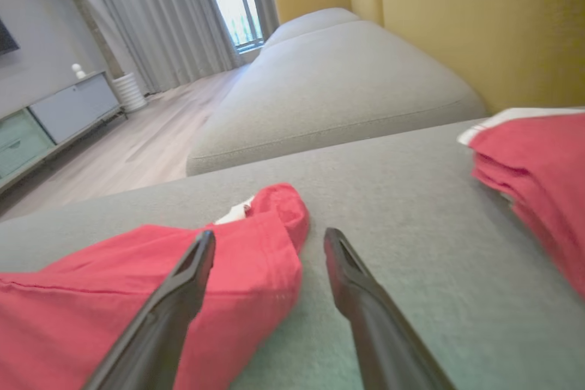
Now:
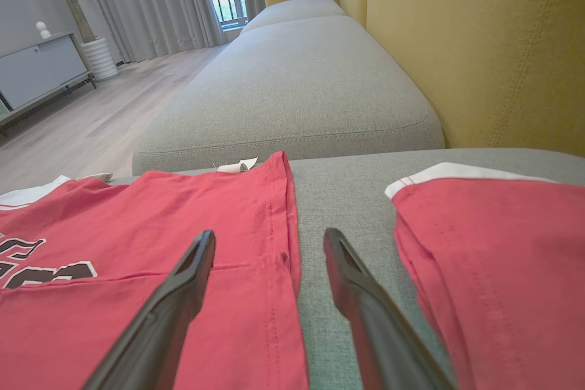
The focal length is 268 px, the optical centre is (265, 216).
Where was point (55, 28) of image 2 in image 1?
[88, 68]
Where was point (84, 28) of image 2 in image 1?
[114, 65]
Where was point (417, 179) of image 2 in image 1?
[489, 124]
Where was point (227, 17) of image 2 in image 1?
[242, 40]
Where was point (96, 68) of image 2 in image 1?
[126, 101]
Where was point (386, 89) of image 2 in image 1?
[422, 74]
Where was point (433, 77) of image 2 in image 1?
[467, 58]
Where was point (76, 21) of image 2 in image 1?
[106, 60]
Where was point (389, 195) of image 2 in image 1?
[464, 141]
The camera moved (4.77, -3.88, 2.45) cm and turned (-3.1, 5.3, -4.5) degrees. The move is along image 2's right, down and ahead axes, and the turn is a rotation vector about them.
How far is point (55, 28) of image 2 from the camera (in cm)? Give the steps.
Same point in image 1: (88, 68)
Lens distortion: too large to triangulate
Estimated depth ≈ 243.0 cm
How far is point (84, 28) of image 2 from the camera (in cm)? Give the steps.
Same point in image 1: (114, 65)
Lens distortion: too large to triangulate
Estimated depth ≈ 257.8 cm
